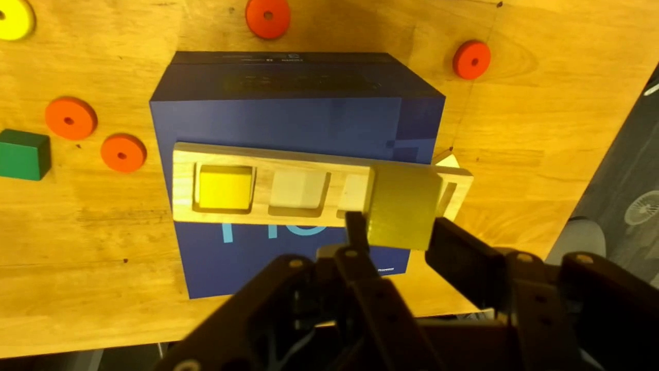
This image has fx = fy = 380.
- depth at the small yellow block at <225, 181>: 0.24 m.
- the small yellow block at <225, 181> measured width: 0.03 m.
- nearest to cam (the box at <328, 103>|the red disc at <472, 57>): The box.
